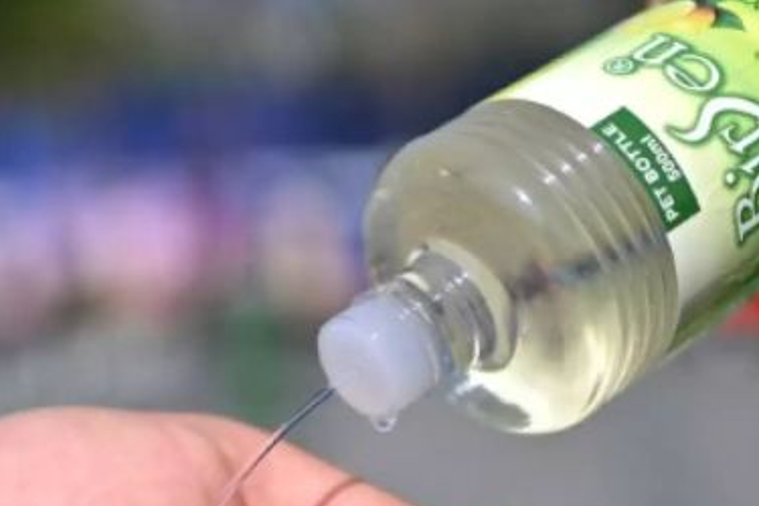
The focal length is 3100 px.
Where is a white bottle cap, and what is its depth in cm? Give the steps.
Position in the image: (379, 355)
Edges: (339, 314), (419, 399)
Size in the image = sqrt((419 - 339)^2 + (399 - 314)^2) = 117 px
Actual size ≈ 2.5 cm
Depth = focal length * actual size / size in the image = 3100 * 2.5 / 117 = 66.2 cm
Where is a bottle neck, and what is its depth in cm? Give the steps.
Position in the image: (446, 312)
Edges: (415, 258), (474, 365)
Size in the image = sqrt((474 - 415)^2 + (365 - 258)^2) = 122 px
Actual size ≈ 2.8 cm
Depth = focal length * actual size / size in the image = 3100 * 2.8 / 122 = 71.1 cm
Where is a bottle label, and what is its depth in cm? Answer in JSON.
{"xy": [723, 128], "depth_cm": 68.9}
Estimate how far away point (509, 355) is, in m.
0.71
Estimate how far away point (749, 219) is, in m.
0.69
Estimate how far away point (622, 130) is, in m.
0.69
